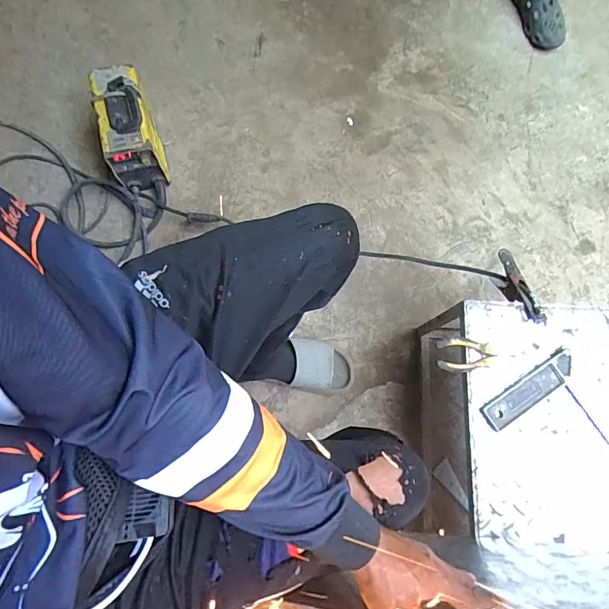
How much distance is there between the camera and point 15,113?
1068 millimetres

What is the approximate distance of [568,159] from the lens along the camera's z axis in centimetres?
110.4

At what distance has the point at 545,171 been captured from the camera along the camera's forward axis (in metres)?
1.100

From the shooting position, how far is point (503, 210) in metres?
1.077

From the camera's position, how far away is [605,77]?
1157mm

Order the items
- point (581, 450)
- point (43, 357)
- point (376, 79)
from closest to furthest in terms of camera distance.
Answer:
point (43, 357)
point (581, 450)
point (376, 79)

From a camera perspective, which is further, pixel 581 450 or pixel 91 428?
pixel 581 450

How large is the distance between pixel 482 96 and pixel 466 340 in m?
0.819

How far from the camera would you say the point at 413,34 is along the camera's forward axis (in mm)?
1173

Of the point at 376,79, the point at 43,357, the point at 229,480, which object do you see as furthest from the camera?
the point at 376,79

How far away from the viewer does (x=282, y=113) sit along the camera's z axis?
1066 millimetres

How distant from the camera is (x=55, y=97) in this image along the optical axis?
1.020 m

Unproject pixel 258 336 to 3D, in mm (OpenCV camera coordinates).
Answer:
(-56, 39, 525)

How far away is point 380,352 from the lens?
0.998m

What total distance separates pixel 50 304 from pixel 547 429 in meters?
0.701

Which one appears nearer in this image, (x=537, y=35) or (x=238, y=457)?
(x=238, y=457)

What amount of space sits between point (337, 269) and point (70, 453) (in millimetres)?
350

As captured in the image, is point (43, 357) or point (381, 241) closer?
point (43, 357)

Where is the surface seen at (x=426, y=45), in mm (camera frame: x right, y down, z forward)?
(354, -749, 1162)

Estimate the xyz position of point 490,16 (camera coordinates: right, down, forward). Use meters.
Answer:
(0.567, -0.879, 1.210)

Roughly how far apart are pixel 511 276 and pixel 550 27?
93.6cm

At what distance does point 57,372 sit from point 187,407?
96 millimetres

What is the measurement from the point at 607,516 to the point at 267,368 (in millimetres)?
621
